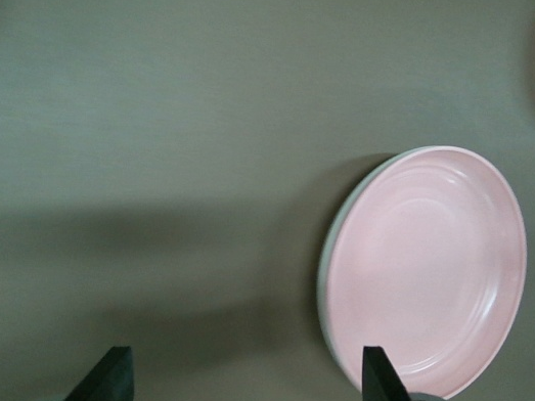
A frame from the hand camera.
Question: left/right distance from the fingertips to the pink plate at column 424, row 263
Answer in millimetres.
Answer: right by 132

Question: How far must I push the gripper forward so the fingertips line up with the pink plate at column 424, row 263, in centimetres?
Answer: 15.6

